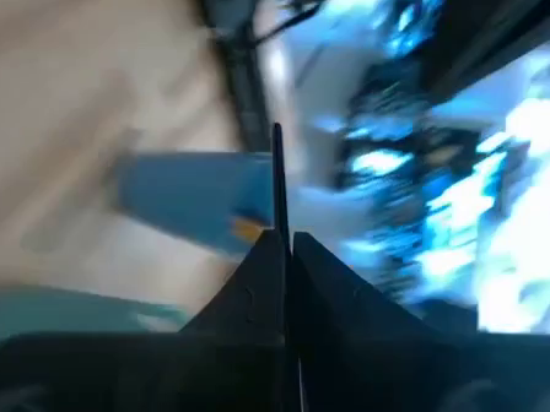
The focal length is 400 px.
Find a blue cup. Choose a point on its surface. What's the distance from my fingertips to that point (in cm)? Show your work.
Where the fingertips would meet: pixel (290, 261), depth ~ 10.9 cm
Blue cup: pixel (189, 191), depth ~ 30.0 cm
Ahead = object depth - fingertip depth = 30.0 - 10.9 = 19.1 cm
Right of the fingertips ~ -5.8 cm
Down from the fingertips ~ -2.0 cm
Straight-line distance = sqrt(ahead**2 + right**2 + down**2) = sqrt(19.1**2 + (-5.8)**2 + (-2.0)**2) = 20.1 cm
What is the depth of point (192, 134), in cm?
40.3
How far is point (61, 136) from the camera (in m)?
0.270
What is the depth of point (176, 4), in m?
0.351
